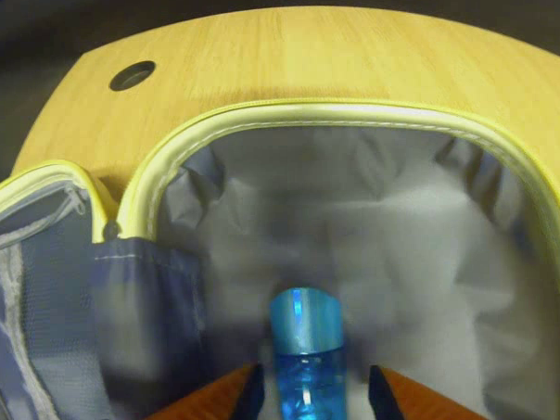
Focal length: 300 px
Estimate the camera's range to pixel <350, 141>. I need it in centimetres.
16.1cm.
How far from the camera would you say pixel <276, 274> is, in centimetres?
17.0cm.
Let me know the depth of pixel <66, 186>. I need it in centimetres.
15.5cm.
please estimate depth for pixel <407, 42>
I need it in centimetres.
30.3cm.
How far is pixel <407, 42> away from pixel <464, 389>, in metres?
0.421m.
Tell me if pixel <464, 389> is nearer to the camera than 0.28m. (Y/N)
Y.
